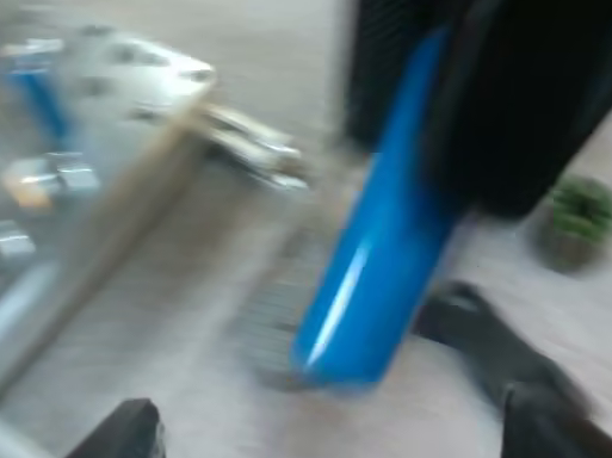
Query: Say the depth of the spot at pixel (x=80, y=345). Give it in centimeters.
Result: around 39.6 centimeters
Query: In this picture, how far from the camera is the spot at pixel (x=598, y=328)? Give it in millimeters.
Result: around 390 millimeters
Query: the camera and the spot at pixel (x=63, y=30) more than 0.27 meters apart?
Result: yes
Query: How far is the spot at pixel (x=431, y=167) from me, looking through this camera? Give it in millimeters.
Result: around 106 millimeters
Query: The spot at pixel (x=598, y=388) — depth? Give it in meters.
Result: around 0.373 meters
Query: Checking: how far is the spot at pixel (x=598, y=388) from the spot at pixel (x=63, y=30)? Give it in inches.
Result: around 14.2 inches
